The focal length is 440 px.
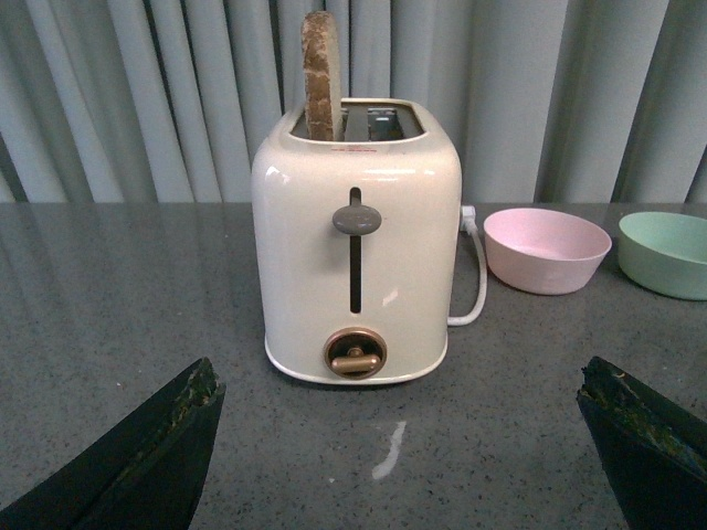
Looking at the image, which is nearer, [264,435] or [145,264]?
[264,435]

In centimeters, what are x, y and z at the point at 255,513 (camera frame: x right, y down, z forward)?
(-5.1, 12.8, 23.1)

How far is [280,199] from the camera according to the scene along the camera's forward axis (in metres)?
0.240

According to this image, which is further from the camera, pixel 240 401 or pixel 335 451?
pixel 240 401

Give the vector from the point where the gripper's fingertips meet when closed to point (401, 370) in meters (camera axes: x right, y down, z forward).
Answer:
(0.023, 0.044, 0.190)

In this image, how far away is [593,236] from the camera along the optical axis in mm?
435

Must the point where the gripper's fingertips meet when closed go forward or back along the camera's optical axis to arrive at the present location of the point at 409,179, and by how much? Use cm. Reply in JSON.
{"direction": "forward", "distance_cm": 13.1}

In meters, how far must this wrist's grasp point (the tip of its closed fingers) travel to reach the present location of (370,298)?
0.160

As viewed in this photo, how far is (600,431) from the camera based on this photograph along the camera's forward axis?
91mm

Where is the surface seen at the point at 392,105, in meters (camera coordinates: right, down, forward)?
(0.035, -0.149, 0.395)

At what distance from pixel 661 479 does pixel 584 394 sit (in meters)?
0.024

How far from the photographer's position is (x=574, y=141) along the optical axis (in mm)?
599

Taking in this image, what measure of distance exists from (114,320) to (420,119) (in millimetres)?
305

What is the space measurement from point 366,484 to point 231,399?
11.1 cm

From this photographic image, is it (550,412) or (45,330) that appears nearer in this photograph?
(550,412)

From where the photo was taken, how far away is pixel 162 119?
1.853 feet

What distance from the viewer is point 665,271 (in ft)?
1.304

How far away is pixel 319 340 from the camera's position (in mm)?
276

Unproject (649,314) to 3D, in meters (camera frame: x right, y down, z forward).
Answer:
(0.264, 0.038, 0.391)

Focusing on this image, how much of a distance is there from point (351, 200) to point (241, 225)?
0.357m

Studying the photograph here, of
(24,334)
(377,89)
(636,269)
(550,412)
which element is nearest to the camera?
(550,412)

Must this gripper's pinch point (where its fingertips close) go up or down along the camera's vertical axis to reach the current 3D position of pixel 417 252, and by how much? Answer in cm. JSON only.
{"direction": "up", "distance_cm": 3.2}

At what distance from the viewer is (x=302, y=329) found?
0.274m

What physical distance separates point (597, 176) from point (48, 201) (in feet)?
2.573

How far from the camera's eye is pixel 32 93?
22.39 inches

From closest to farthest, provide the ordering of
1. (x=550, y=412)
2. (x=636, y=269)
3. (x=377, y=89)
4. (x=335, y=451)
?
1. (x=335, y=451)
2. (x=550, y=412)
3. (x=636, y=269)
4. (x=377, y=89)

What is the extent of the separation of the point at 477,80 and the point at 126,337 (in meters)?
0.503
